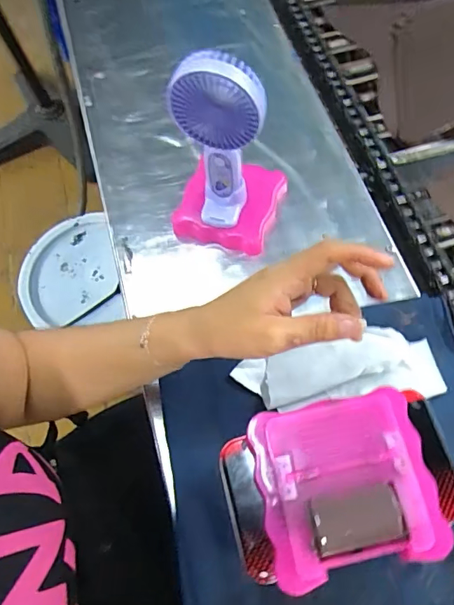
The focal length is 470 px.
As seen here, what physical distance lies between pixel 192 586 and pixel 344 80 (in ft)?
2.063

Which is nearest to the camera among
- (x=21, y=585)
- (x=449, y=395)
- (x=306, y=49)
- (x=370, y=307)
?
(x=21, y=585)

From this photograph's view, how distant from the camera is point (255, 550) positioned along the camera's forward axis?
0.986ft

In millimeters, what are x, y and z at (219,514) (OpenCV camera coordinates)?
(-6, 181, 392)

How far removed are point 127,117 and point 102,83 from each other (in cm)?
8.2

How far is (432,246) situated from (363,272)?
24.9cm

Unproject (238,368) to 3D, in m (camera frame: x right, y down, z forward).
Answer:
(0.012, 0.064, 0.445)

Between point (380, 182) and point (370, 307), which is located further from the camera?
point (380, 182)

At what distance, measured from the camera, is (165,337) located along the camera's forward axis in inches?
13.49

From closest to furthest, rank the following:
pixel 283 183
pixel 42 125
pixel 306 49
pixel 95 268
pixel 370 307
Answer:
pixel 370 307 < pixel 283 183 < pixel 306 49 < pixel 95 268 < pixel 42 125

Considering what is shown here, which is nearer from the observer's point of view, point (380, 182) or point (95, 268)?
point (380, 182)

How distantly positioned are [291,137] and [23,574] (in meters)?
0.514

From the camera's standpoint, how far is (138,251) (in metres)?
0.526

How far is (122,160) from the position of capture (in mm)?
582

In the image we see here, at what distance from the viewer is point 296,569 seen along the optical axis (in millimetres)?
265

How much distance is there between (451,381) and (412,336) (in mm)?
56

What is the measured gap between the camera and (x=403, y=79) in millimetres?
652

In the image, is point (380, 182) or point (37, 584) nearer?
point (37, 584)

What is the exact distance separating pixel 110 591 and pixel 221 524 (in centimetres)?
11.3

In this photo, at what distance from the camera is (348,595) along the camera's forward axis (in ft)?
1.179

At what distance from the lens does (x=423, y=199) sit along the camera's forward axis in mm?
541

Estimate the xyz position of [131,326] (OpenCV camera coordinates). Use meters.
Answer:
(-0.072, 0.019, 0.370)

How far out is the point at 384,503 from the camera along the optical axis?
0.273 meters
